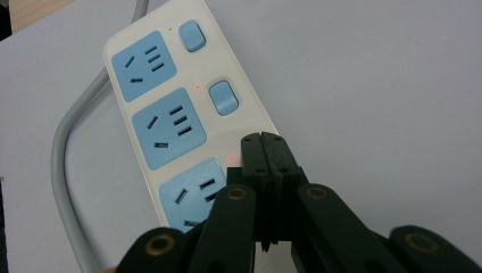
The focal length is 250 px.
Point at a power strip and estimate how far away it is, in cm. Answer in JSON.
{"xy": [191, 106], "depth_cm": 12.8}
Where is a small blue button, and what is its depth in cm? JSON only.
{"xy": [191, 34], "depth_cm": 13.7}
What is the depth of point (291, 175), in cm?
7.6
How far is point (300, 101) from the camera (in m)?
0.14
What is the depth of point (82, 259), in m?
0.14
